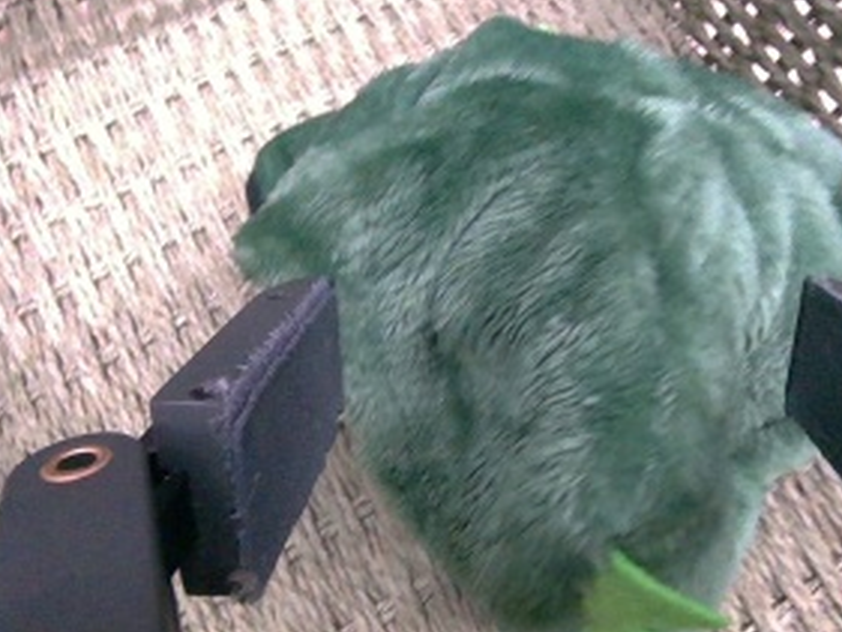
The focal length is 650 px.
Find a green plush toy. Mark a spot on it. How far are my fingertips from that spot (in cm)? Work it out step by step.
Where the fingertips would meet: at (565, 319), depth ≈ 11.4 cm
Green plush toy: at (567, 211), depth ≈ 12.1 cm
Forward = object depth − fingertip depth = 12.1 − 11.4 = 0.7 cm
Right of the fingertips ≈ 0.1 cm
Down from the fingertips ≈ -2.0 cm
Distance = √(forward² + right² + down²) = √(0.7² + 0.1² + (-2.0)²) = 2.1 cm
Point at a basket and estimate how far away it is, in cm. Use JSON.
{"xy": [106, 46], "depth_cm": 22.9}
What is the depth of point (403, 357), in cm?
12.6
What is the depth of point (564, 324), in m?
0.116
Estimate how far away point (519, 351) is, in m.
0.118
